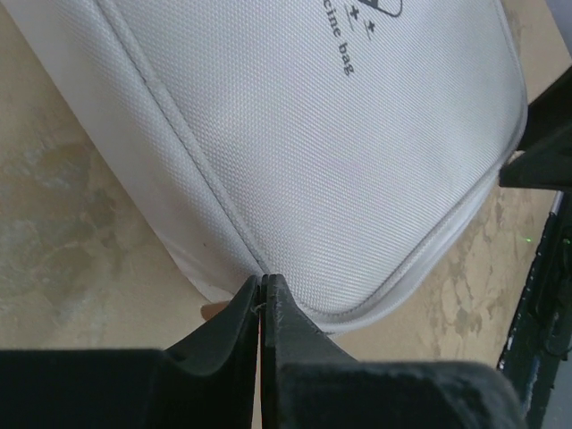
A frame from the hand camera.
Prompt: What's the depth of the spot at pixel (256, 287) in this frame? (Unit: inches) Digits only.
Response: 5.2

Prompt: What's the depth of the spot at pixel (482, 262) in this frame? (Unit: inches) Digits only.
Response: 15.5

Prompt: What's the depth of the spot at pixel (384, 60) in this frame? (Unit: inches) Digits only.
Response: 7.2

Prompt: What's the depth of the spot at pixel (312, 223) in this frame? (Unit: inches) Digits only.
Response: 6.4

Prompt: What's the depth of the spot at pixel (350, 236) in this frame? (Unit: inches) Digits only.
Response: 6.8

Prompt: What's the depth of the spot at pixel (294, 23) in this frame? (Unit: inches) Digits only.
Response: 6.1

